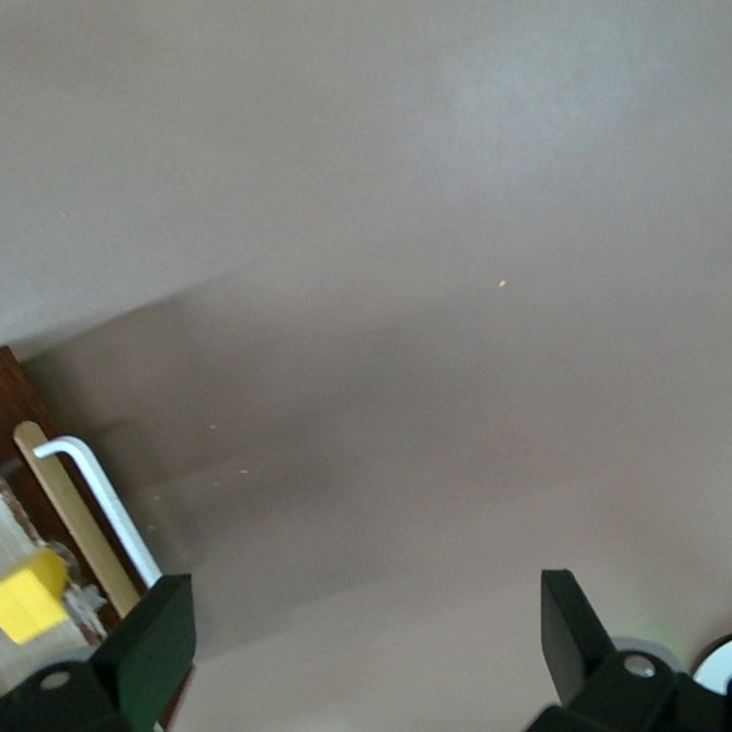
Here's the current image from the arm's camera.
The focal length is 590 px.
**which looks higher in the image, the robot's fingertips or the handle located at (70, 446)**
In the image, the handle located at (70, 446) appears higher than the robot's fingertips.

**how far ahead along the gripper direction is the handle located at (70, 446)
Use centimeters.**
About 26.9cm.

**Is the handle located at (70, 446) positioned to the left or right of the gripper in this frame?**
Left.

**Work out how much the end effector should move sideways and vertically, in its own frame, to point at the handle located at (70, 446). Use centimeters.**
You'd move 23.5cm to the left and 2.9cm down.

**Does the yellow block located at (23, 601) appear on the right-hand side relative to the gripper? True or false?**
false

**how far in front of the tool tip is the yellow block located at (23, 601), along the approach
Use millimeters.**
263mm in the pointing direction.

